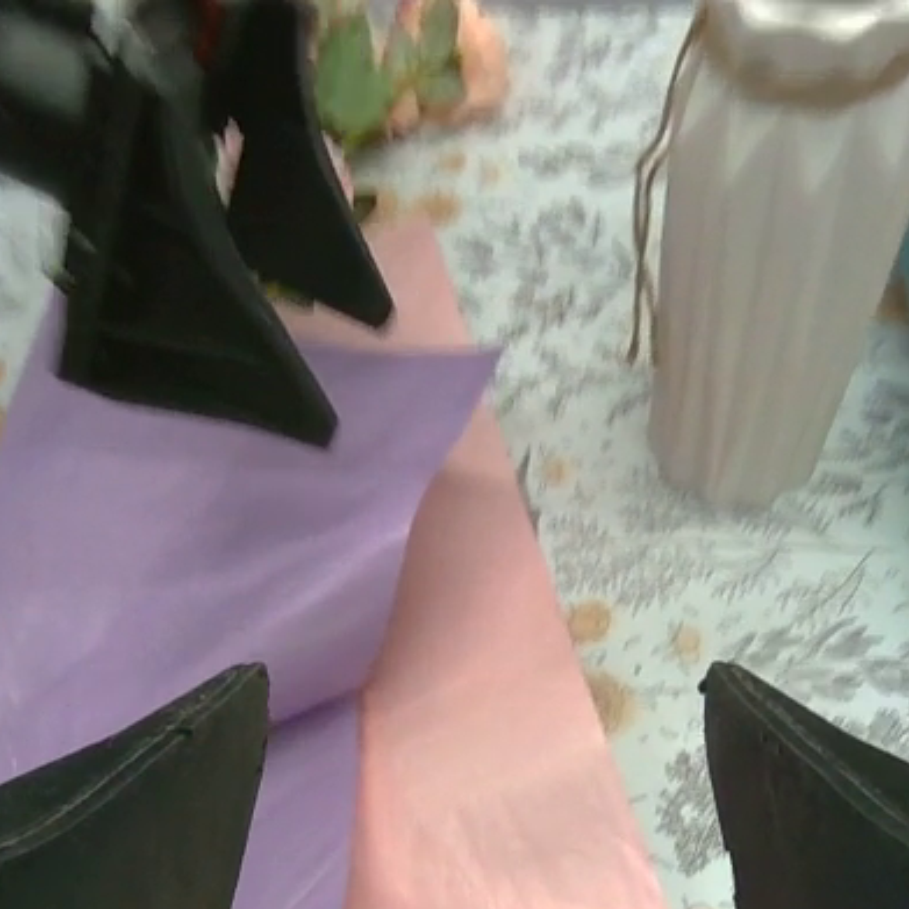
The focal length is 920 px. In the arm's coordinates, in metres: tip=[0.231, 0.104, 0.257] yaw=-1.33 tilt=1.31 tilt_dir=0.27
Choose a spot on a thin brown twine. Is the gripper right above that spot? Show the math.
Thin brown twine: at (772, 87)
Spot straight below the gripper: (567, 868)
Error right in the image ≈ 0.072 m
Error up in the image ≈ 0.172 m
Image right, in the arm's axes = (cos(yaw), sin(yaw)) = (cos(-1.33), sin(-1.33)) = (0.238, -0.971)
Image up, in the arm's axes = (-sin(yaw), cos(yaw)) = (0.971, 0.238)
Move = error right × image right + error up × image up = 0.072 × (0.238, -0.971) + 0.172 × (0.971, 0.238) = (0.184, -0.029) m
Target = tip + move = (0.231, 0.104) + (0.184, -0.029) = (0.415, 0.075) m
Distance to move = √(0.184² + (-0.029)²) = 0.186 m
Lined up (within 0.02 m)? 0.186 ≥ 0.02, so no
